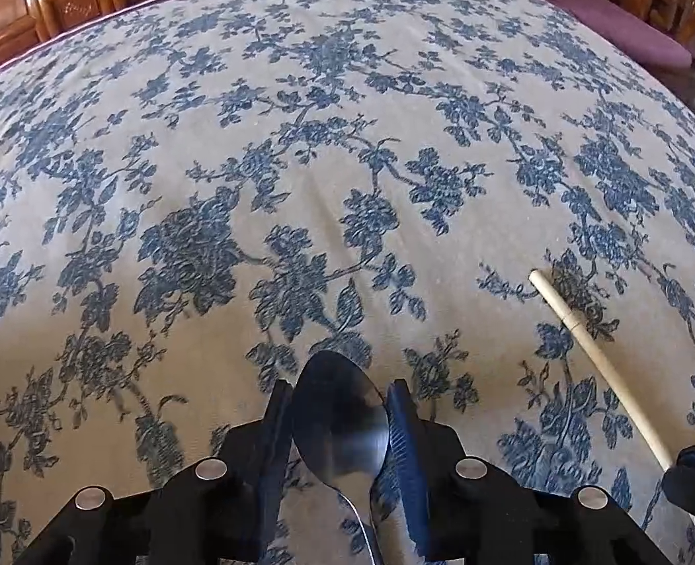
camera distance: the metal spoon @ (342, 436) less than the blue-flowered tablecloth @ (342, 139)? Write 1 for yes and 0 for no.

1

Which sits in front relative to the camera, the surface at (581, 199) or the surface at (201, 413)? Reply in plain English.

The nearer one is the surface at (201, 413).

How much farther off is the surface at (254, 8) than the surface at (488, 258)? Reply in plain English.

My estimate is 7.3 in.

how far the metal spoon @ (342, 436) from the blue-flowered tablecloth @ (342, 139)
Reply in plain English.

Around 6.0 in, point to point.

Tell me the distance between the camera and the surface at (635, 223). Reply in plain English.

Its depth is about 6.9 in.

